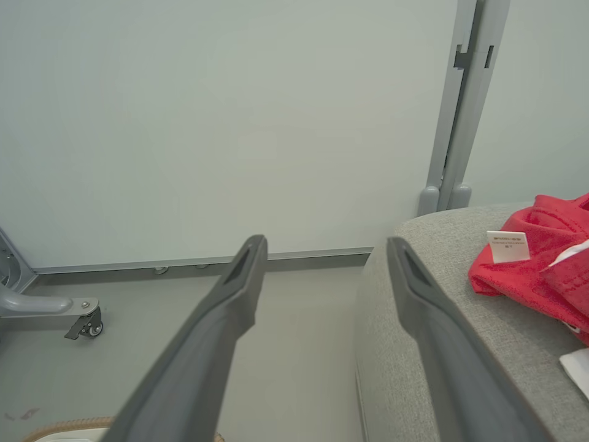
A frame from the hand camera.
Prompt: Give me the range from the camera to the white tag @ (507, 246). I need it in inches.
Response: 9 inches, roughly.

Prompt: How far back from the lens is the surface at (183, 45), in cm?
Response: Its depth is about 48 centimetres.

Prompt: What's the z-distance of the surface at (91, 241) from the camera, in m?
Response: 0.70 metres from the camera.

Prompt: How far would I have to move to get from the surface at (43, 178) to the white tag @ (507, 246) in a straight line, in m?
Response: Best guess: 0.78 metres.

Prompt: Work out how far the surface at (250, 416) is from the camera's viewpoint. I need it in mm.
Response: 504 millimetres, roughly.

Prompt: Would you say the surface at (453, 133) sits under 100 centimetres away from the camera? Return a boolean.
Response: True

